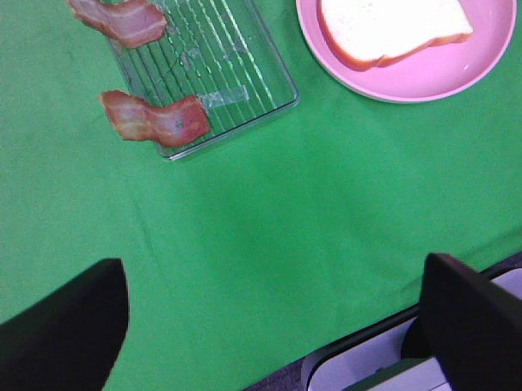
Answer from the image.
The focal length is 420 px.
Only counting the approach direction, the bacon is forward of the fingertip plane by 28 cm.
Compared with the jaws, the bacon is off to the left.
